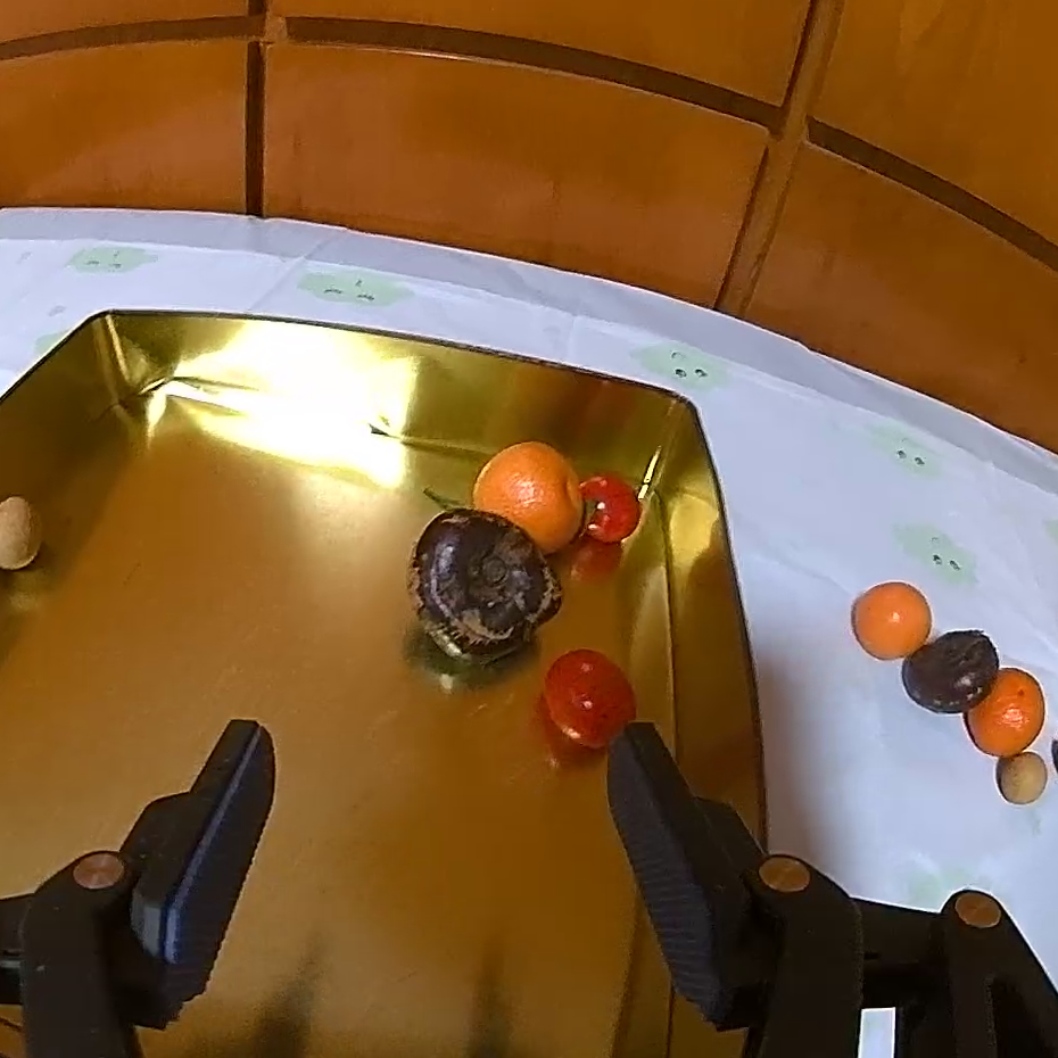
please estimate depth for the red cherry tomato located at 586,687 Approximately 20.8 cm
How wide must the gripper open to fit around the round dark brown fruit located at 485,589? Approximately 4.8 cm
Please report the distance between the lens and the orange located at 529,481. Approximately 24.5 cm
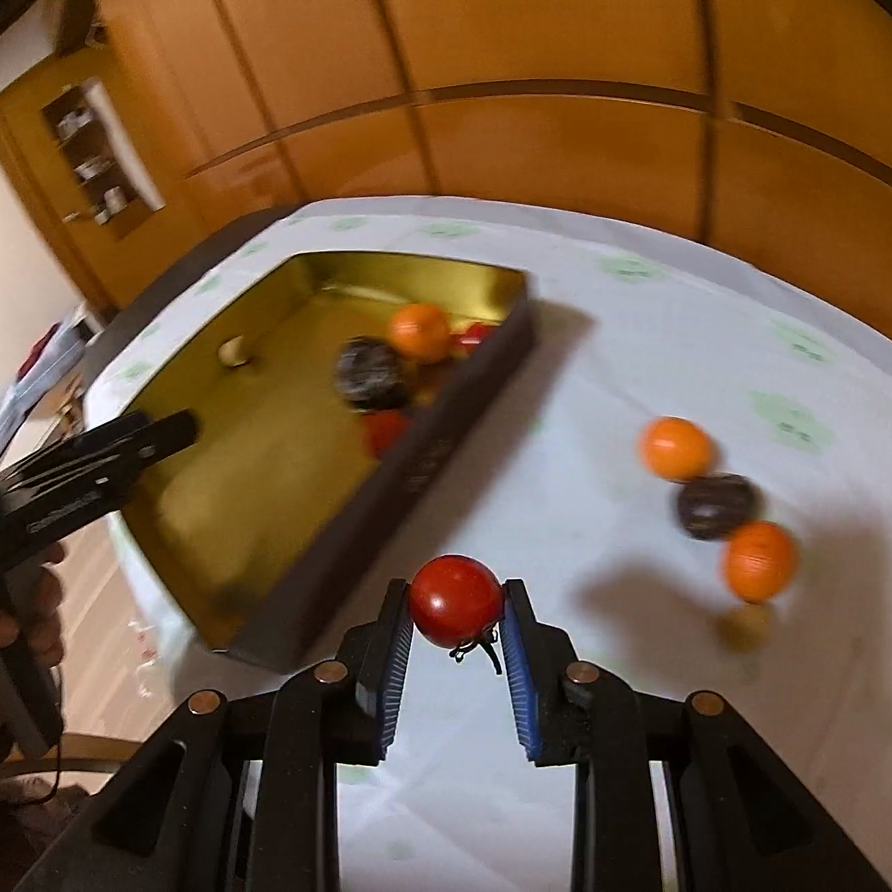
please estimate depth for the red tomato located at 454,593 Approximately 10.8 cm
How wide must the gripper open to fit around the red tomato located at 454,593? Approximately 2.5 cm
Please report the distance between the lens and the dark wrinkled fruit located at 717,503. Approximately 16.9 cm
